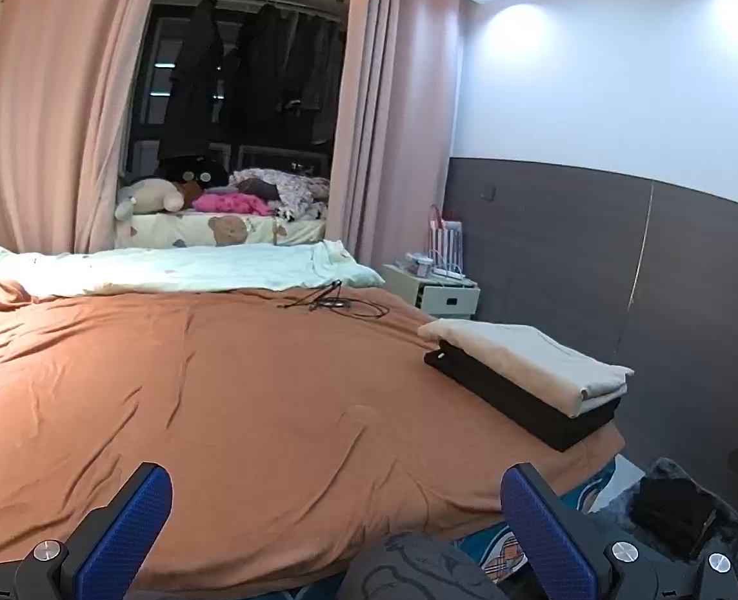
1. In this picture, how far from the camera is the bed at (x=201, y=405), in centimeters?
Around 59.1 cm.
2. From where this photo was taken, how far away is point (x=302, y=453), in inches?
Approximately 20.4 in.
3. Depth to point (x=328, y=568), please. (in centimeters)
It's about 36.8 cm away.
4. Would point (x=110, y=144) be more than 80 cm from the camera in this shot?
Yes
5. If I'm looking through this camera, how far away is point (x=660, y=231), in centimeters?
About 129.4 cm from the camera.
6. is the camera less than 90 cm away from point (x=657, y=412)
No
